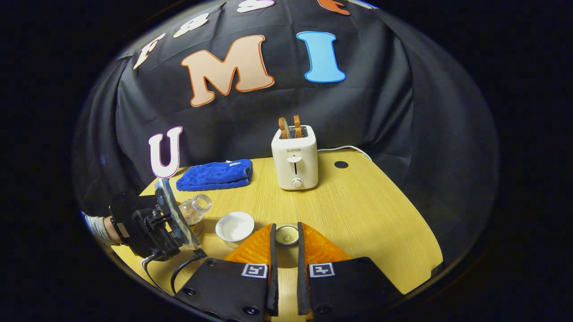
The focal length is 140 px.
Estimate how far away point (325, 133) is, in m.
0.581
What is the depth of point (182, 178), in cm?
49.4
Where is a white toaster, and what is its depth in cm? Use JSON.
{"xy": [295, 157], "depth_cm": 36.3}
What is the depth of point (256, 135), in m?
0.613
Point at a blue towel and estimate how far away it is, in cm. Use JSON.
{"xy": [213, 175], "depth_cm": 51.6}
